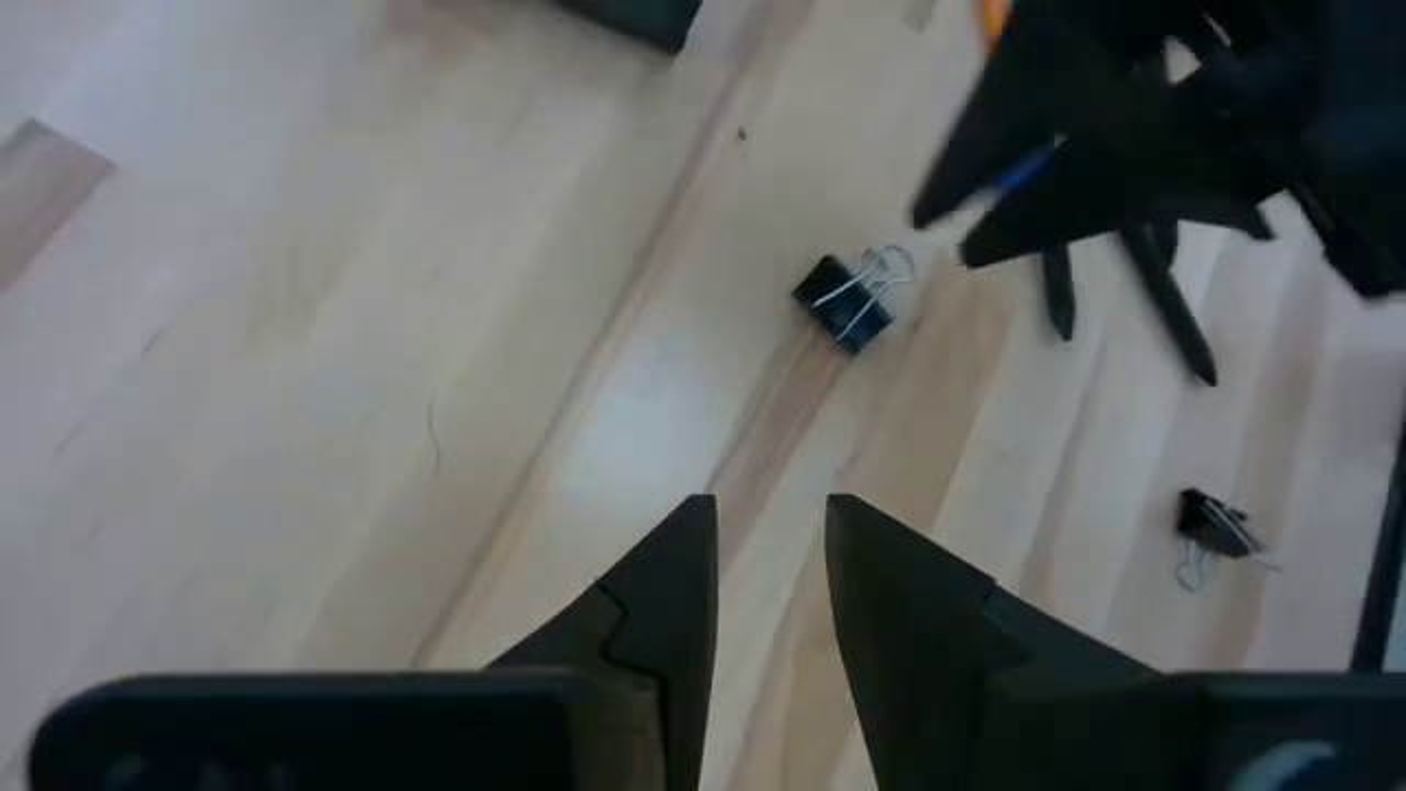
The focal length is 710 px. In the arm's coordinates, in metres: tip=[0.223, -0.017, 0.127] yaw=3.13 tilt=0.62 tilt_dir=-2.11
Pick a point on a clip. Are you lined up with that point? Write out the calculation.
Clip: at (846, 302)
Going straight down, the gripper lands at: (603, 529)
Gap right in the image ≈ 0.085 m
Gap up in the image ≈ 0.082 m
Image right, in the arm's axes = (cos(yaw), sin(yaw)) = (cos(3.13), sin(3.13)) = (-1.000, 0.012)
Image up, in the arm's axes = (-sin(yaw), cos(yaw)) = (-0.012, -1.000)
Move = gap right × image right + gap up × image up = 0.085 × (-1.000, 0.012) + 0.082 × (-0.012, -1.000) = (-0.086, -0.081) m
New position = tip + move = (0.223, -0.017) + (-0.086, -0.081) = (0.137, -0.098) m
Length of the move = √((-0.086)² + (-0.081)²) = 0.118 m
Lined up (within 0.02 m)? 0.118 ≥ 0.02, so no
